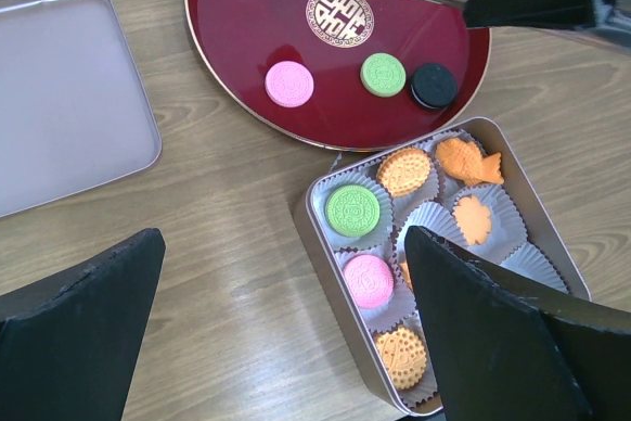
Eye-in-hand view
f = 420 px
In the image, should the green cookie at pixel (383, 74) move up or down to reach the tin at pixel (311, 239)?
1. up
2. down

2. down

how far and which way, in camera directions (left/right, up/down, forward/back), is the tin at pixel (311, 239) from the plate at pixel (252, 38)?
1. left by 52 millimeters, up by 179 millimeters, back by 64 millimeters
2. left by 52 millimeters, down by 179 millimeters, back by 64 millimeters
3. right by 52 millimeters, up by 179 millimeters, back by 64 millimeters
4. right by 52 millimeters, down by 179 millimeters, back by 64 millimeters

4. right by 52 millimeters, down by 179 millimeters, back by 64 millimeters

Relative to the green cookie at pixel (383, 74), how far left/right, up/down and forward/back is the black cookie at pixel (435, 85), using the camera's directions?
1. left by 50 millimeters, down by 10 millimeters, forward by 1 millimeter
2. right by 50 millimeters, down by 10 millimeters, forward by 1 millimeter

2. right by 50 millimeters, down by 10 millimeters, forward by 1 millimeter

